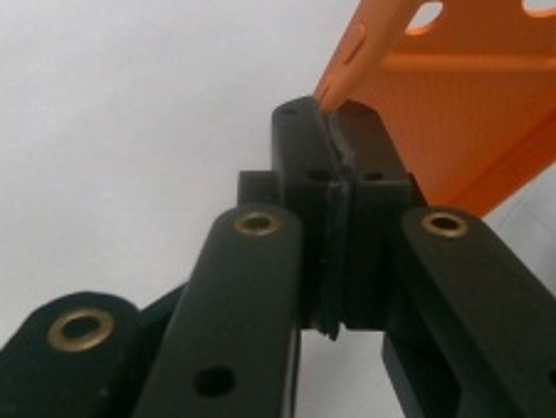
Would you say the surface at (421, 80) sits under 7 centimeters away from the camera?
Answer: no
From where the camera is, is the surface at (492, 342) the more distant one compared to the surface at (362, 357)?
Answer: no
What distance separates the surface at (156, 322) from the camera (centimetres)? A rough figure will do.
Answer: 7 centimeters
